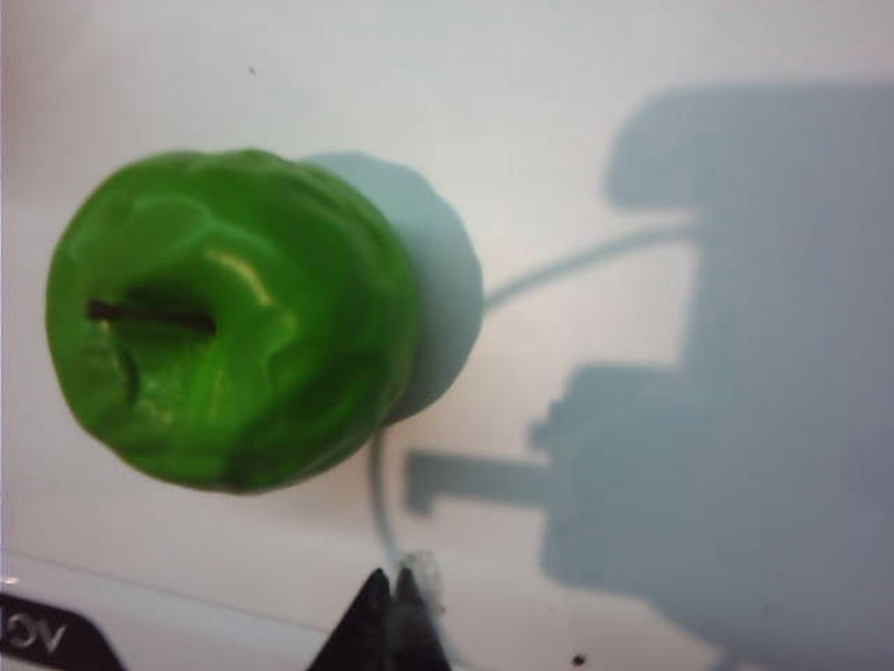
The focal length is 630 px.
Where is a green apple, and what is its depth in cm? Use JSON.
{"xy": [231, 319], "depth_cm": 12.0}
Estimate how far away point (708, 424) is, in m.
0.165
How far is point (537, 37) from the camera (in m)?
0.167
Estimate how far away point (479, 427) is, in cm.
18.2
